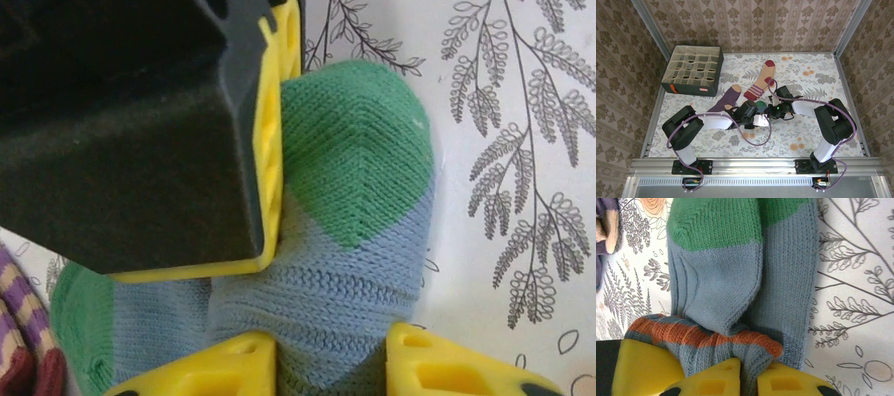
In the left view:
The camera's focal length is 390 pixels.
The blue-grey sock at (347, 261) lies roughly 3 centimeters from the fingertips.
